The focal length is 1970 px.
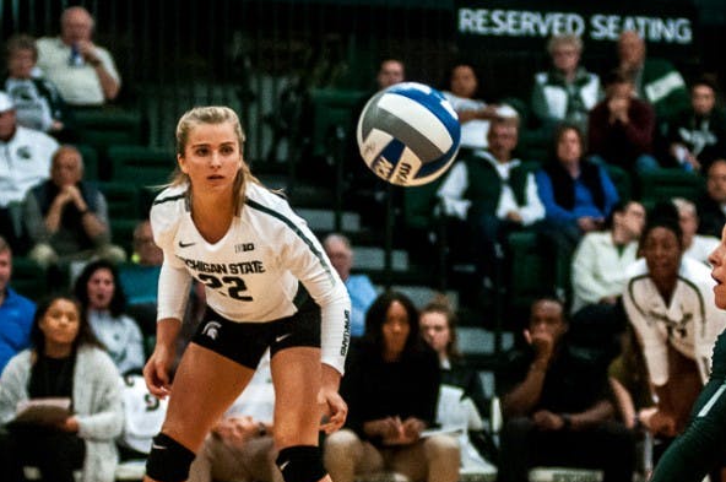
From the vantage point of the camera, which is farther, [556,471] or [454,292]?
[454,292]

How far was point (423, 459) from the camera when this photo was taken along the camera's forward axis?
415 inches

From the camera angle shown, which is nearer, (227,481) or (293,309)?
(293,309)

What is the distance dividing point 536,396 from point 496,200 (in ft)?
7.65

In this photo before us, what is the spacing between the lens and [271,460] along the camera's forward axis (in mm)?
10423

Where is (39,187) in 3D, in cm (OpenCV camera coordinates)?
(-198, -33, 1206)

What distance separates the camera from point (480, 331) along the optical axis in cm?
1286

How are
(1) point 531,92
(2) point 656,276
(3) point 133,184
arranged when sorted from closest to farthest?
1. (2) point 656,276
2. (3) point 133,184
3. (1) point 531,92

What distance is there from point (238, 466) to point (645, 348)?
234 centimetres

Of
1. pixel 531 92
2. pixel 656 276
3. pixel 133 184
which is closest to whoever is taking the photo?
pixel 656 276

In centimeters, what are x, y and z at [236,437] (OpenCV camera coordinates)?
(-67, 104, 1039)

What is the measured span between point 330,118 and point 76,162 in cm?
239

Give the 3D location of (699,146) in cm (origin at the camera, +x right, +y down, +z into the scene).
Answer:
(247, -69, 1444)

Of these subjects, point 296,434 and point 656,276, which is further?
point 656,276

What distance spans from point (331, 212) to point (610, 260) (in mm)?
2466

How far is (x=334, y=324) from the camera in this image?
249 inches

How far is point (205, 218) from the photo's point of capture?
6312 mm

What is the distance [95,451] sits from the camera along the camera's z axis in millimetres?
10305

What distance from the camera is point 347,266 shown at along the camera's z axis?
11.2m

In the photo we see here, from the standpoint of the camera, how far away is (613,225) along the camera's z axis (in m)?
12.3

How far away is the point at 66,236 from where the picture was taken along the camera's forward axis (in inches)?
472

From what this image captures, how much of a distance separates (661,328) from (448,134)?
221 cm

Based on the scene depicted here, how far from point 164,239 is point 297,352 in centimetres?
57
